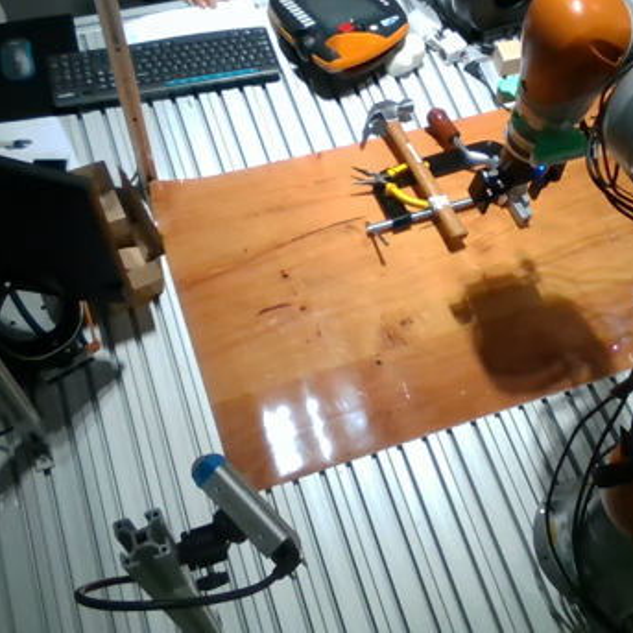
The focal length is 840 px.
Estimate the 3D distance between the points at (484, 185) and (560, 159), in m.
0.126
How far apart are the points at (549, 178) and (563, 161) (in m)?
0.051
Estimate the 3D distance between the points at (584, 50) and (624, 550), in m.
0.588
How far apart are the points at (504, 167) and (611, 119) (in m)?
0.348
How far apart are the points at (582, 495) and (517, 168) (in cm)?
47.8
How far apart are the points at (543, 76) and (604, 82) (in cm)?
7.3
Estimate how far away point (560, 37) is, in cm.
95.8
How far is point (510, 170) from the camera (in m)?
1.226
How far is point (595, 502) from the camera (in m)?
1.005
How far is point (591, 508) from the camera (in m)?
1.015
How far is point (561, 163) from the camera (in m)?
1.264
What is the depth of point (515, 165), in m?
1.208
